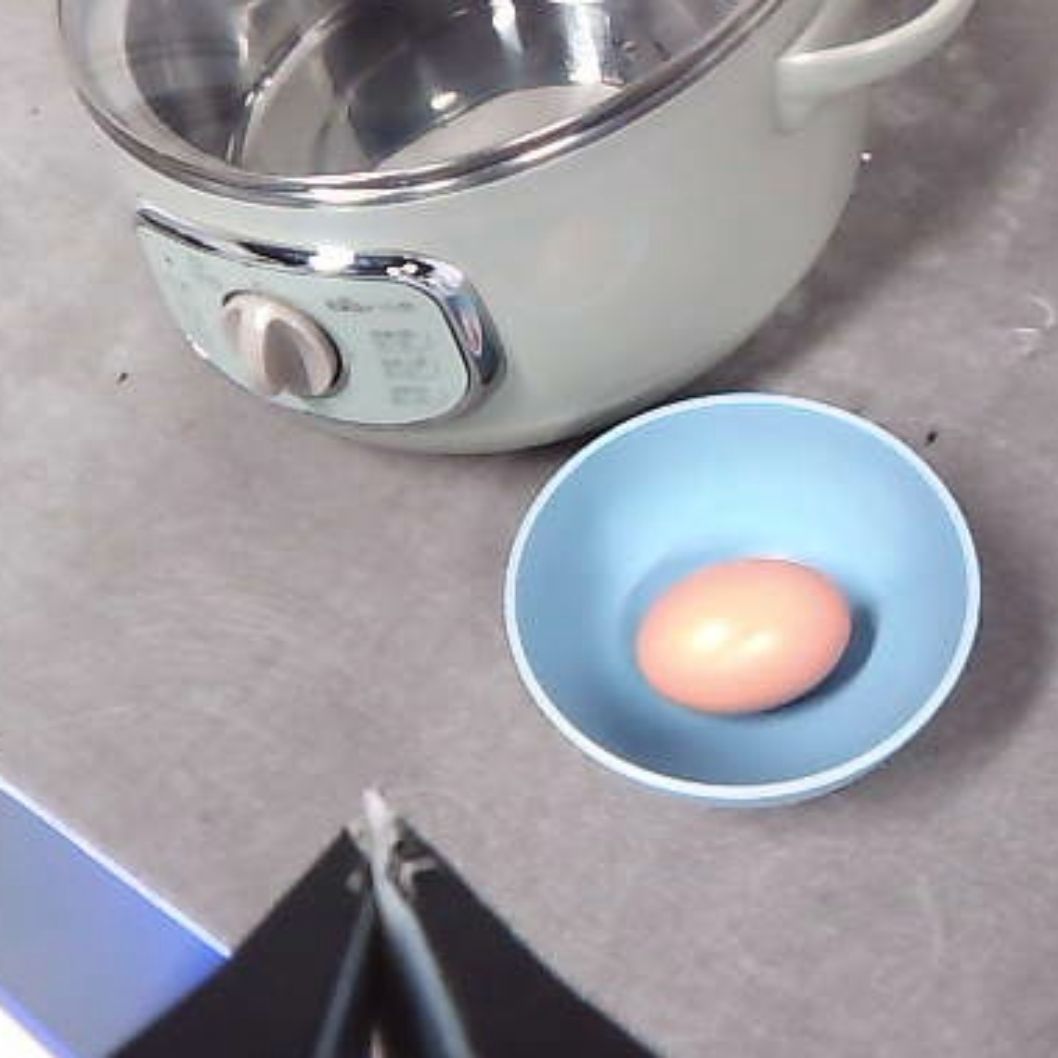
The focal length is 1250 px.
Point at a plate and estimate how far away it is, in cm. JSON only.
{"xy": [666, 522], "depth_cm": 37.9}
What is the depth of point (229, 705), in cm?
42.3
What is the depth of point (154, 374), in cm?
50.0
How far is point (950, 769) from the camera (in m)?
0.351
